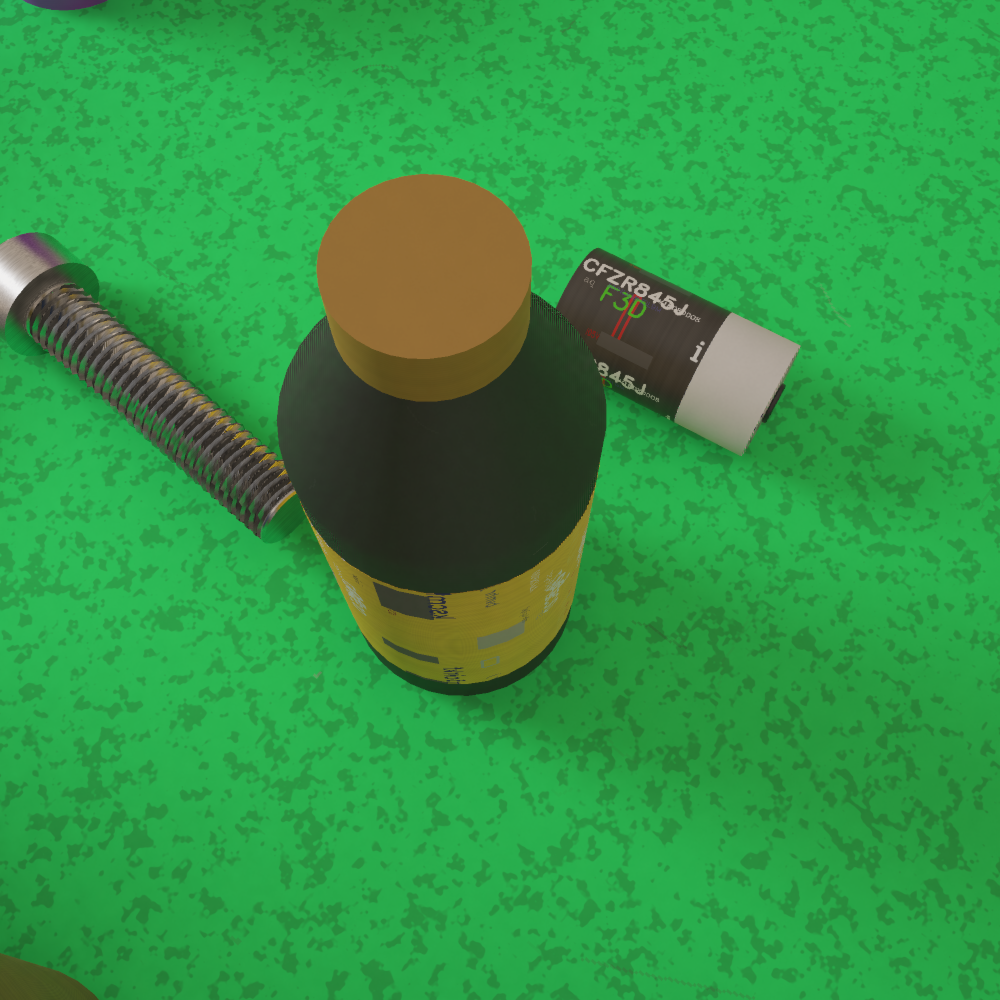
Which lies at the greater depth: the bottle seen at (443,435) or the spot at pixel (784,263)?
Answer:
spot at pixel (784,263)
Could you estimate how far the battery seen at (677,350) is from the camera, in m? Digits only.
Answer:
0.293
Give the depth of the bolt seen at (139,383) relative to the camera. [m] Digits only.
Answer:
0.297
